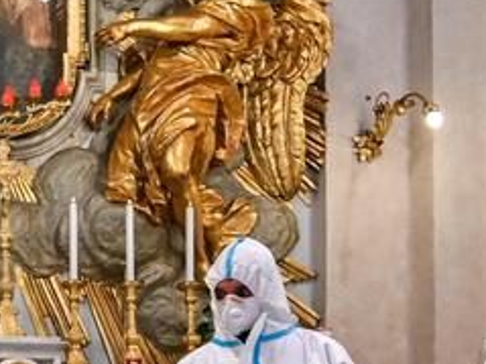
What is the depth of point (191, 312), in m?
10.71
